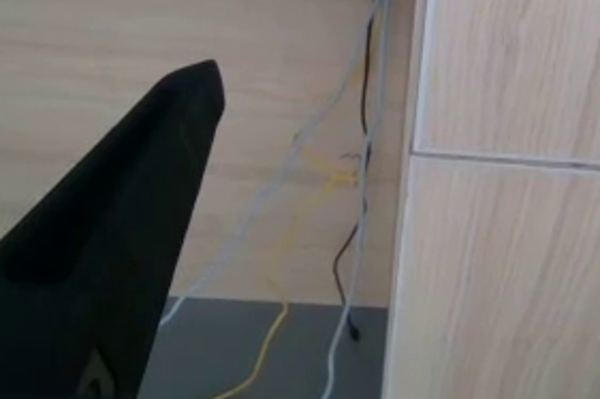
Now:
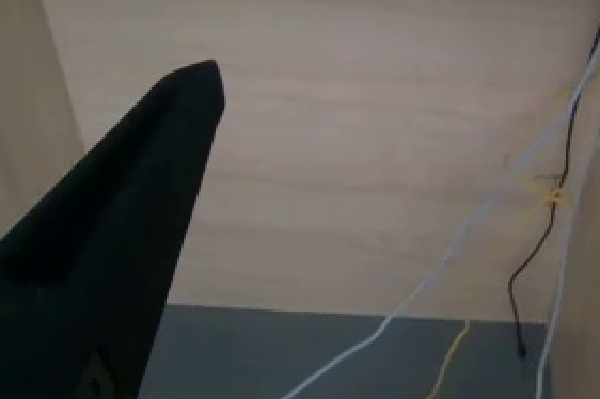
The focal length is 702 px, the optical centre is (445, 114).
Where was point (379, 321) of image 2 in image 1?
[211, 301]
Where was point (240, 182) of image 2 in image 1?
[53, 158]
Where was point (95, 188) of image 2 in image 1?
on the gripper
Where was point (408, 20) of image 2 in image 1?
out of view
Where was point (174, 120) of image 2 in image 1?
on the gripper
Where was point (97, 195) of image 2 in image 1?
on the gripper
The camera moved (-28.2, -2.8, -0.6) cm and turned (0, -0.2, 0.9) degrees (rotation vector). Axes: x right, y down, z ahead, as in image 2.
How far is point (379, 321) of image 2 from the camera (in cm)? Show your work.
In image 1: (211, 301)
Lens distortion: small
Corrected for the turn = (211, 301) rotated by (0, 0.2, -0.9) degrees = (217, 304)
Parallax in x = 217 - 379 = -162 px
Pixels from centre = 217 - 445 = -228 px
Depth = (focal length * move right - pixels from centre * move ahead) / parallax = (702 * (-28.2) - (-228) * (-0.6)) / (-162) = (-19796.4 - 136.8) / (-162) = -19933.2 / (-162) = 123.0 cm
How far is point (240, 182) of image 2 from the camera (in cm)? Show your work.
In image 1: (53, 158)
Lens distortion: small
Corrected for the turn = (53, 158) rotated by (0, 0.2, -0.9) degrees = (57, 164)
Parallax in x = 57 - 240 = -183 px
Pixels from centre = 57 - 445 = -388 px
Depth = (focal length * move right - pixels from centre * move ahead) / parallax = (702 * (-28.2) - (-388) * (-0.6)) / (-183) = (-19796.4 - 232.8) / (-183) = -20029.2 / (-183) = 109.4 cm
